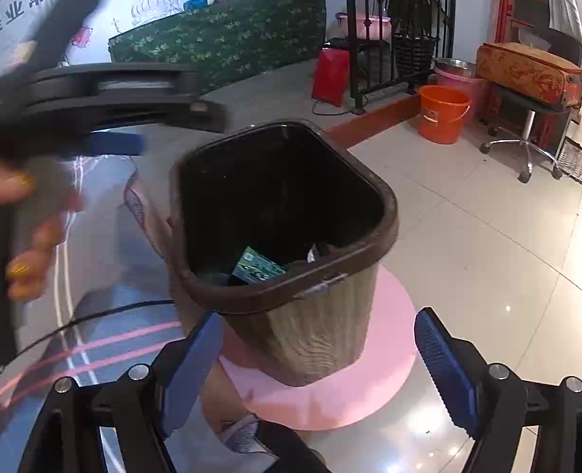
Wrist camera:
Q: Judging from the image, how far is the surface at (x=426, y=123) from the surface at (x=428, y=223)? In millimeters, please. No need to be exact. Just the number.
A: 710
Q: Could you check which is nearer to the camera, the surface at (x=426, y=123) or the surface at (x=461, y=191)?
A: surface at (x=461, y=191)
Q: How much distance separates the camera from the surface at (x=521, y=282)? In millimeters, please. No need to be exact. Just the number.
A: 774
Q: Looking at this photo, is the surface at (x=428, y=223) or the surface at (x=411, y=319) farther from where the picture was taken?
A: surface at (x=428, y=223)
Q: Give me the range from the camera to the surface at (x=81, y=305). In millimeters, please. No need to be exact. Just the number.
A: 172
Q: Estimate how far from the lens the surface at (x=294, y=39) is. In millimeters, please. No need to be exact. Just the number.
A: 2260
